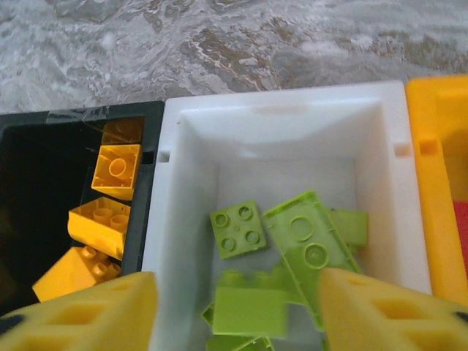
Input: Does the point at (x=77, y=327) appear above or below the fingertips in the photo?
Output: below
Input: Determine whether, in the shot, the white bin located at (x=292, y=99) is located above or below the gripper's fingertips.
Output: above
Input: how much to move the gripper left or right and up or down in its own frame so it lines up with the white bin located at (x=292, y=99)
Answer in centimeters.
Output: 2.8 cm right / 4.6 cm up
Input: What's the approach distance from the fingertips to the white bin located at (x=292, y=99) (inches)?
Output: approx. 2.9 in
